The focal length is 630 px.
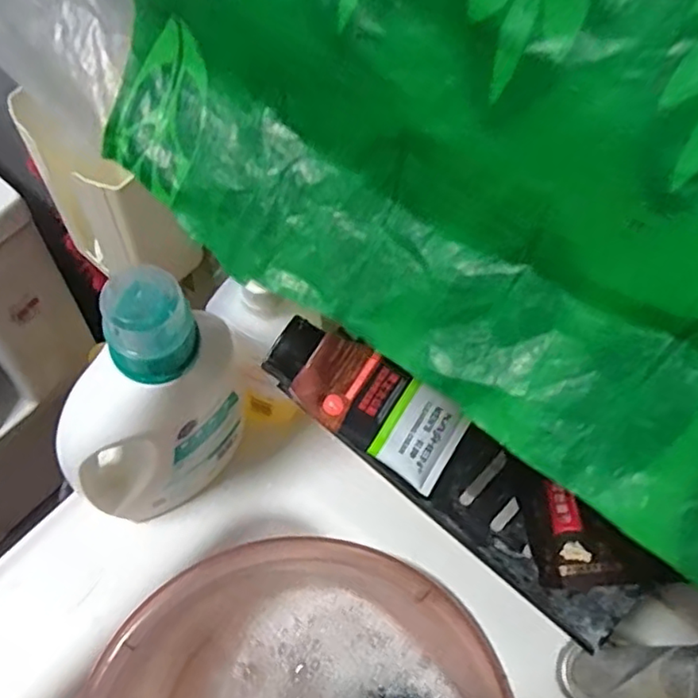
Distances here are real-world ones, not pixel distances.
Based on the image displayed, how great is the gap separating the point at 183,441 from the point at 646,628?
0.360 metres

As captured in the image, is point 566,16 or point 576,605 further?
point 576,605

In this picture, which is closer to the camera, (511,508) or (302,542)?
(511,508)

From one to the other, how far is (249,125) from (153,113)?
0.027 meters

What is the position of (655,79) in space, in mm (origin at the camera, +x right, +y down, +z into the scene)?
(42, -37, 103)

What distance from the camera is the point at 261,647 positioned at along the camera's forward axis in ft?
1.694

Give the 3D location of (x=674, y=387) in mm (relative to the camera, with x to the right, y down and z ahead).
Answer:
(62, 9, 132)

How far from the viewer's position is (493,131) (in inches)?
4.68

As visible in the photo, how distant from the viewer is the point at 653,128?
105 millimetres

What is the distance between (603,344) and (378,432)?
0.870 feet

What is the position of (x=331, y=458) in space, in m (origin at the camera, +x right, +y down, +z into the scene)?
(-0.018, 0.098, 0.537)

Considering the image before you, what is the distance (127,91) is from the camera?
0.165 m

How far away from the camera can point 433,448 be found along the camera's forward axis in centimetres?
39.9

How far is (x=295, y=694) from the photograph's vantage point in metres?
0.499

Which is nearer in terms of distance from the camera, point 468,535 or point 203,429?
point 468,535

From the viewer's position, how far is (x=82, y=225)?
571mm

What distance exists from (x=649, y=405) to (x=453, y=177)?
0.195 ft

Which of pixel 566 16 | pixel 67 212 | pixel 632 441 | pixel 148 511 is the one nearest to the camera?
pixel 566 16

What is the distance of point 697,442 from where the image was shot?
0.132 meters

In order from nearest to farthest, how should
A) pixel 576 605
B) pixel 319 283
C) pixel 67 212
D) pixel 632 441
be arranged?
pixel 632 441, pixel 319 283, pixel 576 605, pixel 67 212

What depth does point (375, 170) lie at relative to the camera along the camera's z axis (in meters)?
0.147

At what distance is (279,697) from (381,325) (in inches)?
18.42
